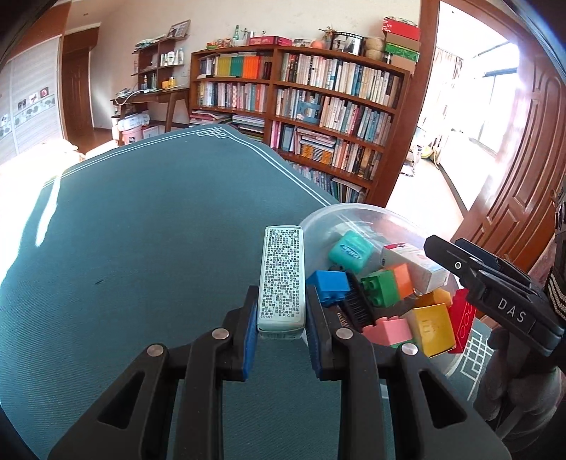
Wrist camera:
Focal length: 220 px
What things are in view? A teal table, a clear bowl of small colorful items, a long printed object held by black gripper jaws, another black gripper at the right, a full bookcase, a desk and a wooden door.
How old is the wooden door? The photo can't show the door's age, so I can't tell.
Range to the long printed box @ [282, 280], in centimeters? A rough figure will do. About 11 cm
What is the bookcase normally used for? Storing and displaying books.
